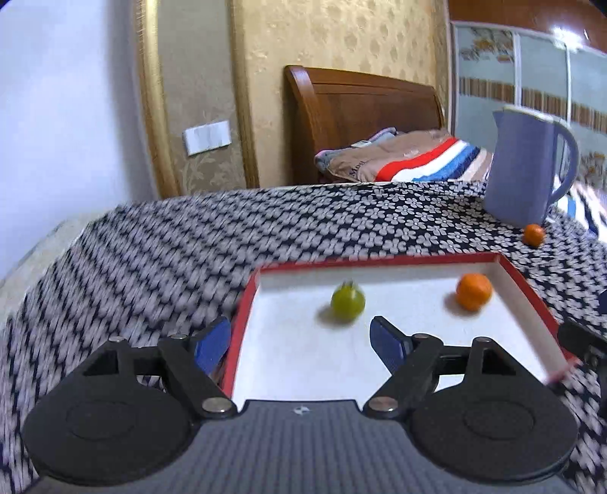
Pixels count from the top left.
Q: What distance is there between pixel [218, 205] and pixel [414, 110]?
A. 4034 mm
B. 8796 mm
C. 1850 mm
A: C
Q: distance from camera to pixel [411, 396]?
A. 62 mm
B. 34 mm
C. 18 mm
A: A
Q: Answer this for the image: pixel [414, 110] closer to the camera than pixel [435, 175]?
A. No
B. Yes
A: A
